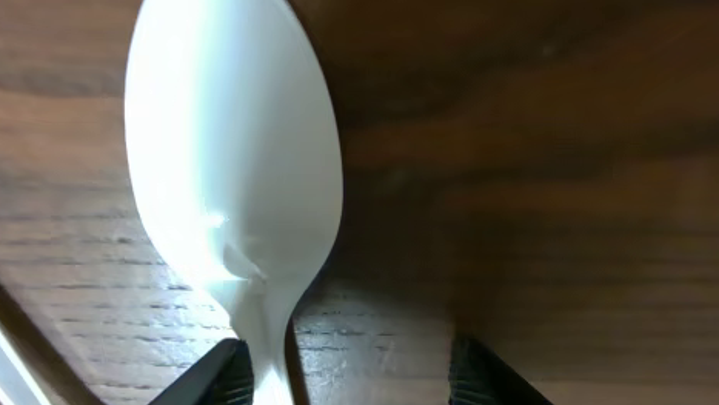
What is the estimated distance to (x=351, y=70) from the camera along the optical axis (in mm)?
82

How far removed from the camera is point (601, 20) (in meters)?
0.078

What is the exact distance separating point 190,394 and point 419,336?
1.79 inches

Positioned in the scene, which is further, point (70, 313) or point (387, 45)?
point (70, 313)

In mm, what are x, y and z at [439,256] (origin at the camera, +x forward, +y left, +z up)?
(92, -15, -10)

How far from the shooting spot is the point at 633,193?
0.087 metres

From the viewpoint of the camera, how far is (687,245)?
0.293 ft

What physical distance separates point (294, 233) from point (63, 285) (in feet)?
0.166

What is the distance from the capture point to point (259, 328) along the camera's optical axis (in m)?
0.097

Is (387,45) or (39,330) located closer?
(387,45)

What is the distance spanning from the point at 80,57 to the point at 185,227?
3.4 cm

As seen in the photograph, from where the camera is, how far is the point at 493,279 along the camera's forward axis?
9.4 cm

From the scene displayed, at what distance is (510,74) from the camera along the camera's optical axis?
0.081 m

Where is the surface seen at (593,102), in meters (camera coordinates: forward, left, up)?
(0.082, -0.038, 0.016)

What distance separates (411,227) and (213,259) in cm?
3.6

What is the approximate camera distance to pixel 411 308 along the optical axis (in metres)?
0.096

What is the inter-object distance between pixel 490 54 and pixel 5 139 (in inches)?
3.44

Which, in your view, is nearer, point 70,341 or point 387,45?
point 387,45

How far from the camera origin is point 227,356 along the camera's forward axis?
0.084 metres

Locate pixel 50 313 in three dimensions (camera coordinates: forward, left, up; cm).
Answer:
(10.1, 6.4, -2.3)
